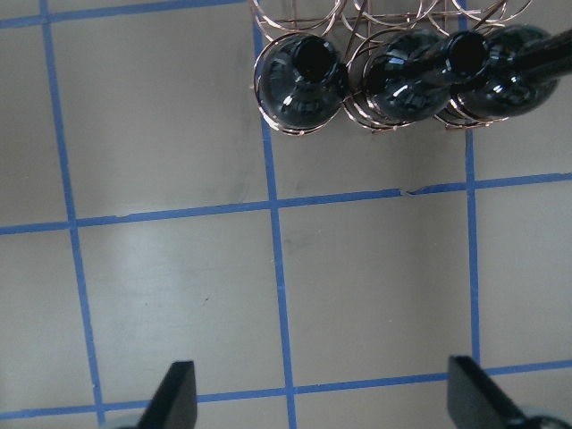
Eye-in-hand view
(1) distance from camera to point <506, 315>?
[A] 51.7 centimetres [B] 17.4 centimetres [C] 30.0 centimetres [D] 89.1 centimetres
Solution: A
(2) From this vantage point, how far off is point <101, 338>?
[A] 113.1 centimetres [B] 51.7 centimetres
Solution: B
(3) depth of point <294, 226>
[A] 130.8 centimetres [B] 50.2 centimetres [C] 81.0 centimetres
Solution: B
